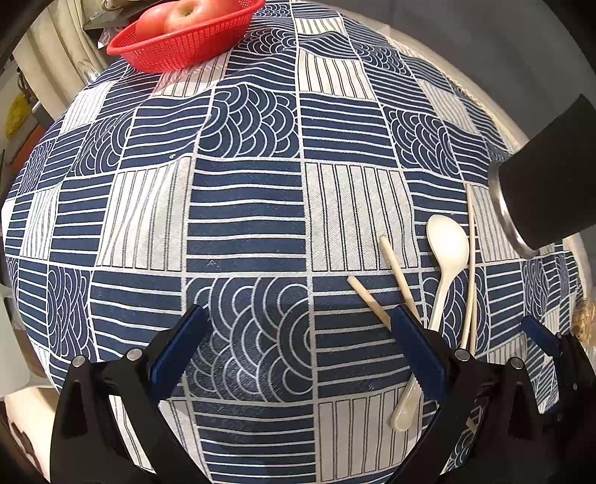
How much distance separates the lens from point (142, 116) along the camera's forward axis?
0.142 m

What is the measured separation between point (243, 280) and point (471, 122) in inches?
12.20

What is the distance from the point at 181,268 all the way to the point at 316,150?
114mm

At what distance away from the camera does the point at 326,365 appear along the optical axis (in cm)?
11.3

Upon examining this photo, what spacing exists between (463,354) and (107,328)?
0.187m

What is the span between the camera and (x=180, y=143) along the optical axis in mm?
138

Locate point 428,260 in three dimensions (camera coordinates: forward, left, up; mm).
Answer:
(136, -88, -12)

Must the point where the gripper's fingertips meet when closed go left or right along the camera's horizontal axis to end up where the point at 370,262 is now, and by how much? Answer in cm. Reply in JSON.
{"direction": "right", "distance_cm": 4.4}

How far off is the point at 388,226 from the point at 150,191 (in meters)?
0.157

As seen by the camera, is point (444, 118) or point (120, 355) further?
point (444, 118)

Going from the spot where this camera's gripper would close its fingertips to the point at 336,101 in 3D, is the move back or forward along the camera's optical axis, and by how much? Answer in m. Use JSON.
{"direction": "forward", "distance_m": 0.035}

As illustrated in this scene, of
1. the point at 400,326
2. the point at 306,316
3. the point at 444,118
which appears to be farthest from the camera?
the point at 444,118

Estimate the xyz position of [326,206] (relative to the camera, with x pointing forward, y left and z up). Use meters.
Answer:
(0.137, -0.018, 0.022)

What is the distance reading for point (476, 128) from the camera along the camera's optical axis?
0.192 m

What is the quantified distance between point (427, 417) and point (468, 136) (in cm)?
27.4

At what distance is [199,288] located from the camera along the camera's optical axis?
0.382 feet

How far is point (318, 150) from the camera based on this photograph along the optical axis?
148 millimetres

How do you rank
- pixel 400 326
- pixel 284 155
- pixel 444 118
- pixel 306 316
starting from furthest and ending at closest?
pixel 444 118, pixel 284 155, pixel 306 316, pixel 400 326

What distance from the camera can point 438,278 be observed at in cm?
13.3

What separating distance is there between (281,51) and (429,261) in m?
0.243

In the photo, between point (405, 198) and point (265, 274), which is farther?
point (405, 198)

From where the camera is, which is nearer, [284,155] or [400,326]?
[400,326]

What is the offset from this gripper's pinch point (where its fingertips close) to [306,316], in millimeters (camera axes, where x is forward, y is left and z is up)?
(-11, -6, -5)

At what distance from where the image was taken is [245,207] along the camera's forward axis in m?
0.131

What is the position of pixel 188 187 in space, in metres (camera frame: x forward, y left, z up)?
(0.130, 0.068, 0.035)

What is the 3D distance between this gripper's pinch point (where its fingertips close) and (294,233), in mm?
40

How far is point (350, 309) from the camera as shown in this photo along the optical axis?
0.123 metres
